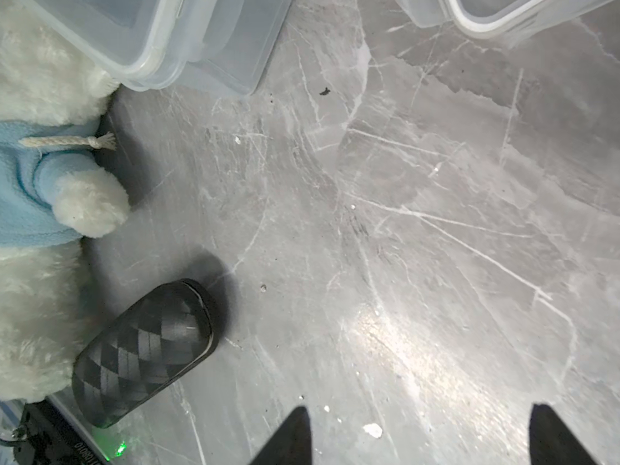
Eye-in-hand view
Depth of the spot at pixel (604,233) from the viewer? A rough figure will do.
About 16 centimeters from the camera.
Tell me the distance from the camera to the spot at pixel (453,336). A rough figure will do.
The depth is 21 centimeters.
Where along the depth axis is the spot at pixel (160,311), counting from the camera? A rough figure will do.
Somewhere near 31 centimeters.
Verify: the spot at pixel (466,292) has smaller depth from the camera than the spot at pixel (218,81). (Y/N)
Y.
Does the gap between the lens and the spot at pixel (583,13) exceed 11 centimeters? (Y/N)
Y.
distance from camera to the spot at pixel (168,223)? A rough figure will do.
The camera is 35 centimeters from the spot at pixel (168,223).
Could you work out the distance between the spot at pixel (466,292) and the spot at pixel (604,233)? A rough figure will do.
Roughly 8 centimeters in a straight line.
